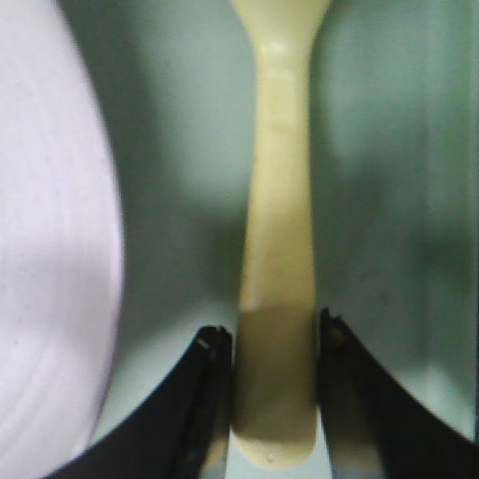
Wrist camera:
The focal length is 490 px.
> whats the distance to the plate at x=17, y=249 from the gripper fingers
Around 7.3 cm.
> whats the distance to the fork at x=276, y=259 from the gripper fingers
Around 2.5 cm.
